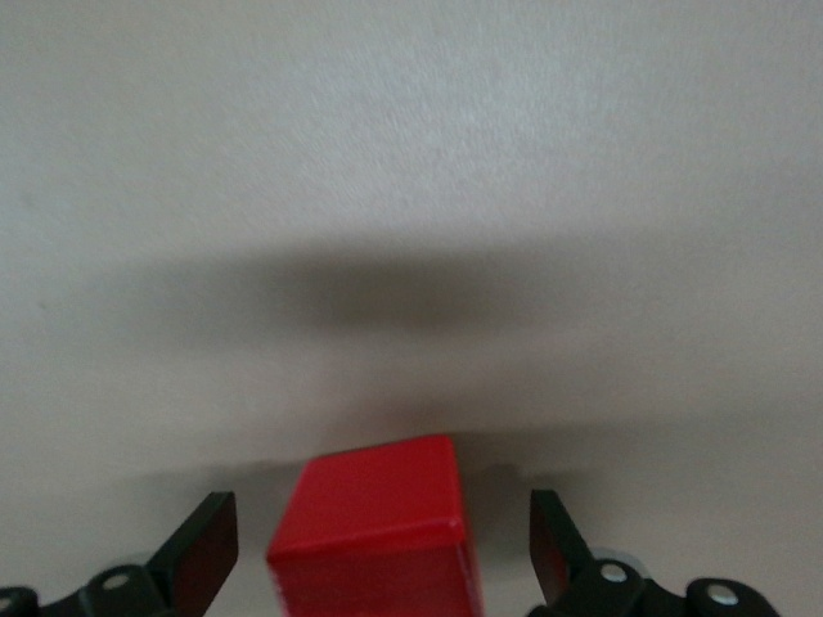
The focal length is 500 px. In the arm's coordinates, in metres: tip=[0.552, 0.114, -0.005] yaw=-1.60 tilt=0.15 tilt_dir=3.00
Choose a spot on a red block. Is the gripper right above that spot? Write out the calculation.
Red block: pixel (373, 543)
Where the gripper would land: (384, 502)
Error right in the picture ≈ 0.001 m
Error up in the picture ≈ 0.018 m, ignoring height (the point only appears below the landing spot because of the viewpoint)
Picture right, in the arm's axes = (cos(yaw), sin(yaw)) = (cos(-1.60), sin(-1.60)) = (-0.029, -1.000)
Picture up, in the arm's axes = (-sin(yaw), cos(yaw)) = (1.000, -0.029)
Move = error right · picture right + error up · picture up = 0.001 · (-0.029, -1.000) + 0.018 · (1.000, -0.029) = (0.018, -0.002) m
New position = tip + move = (0.552, 0.114) + (0.018, -0.002) = (0.570, 0.112) m
Length of the move = √(0.018² + (-0.002)²) = 0.018 m
Lined up (within 0.02 m)? 0.018 < 0.02, so yes
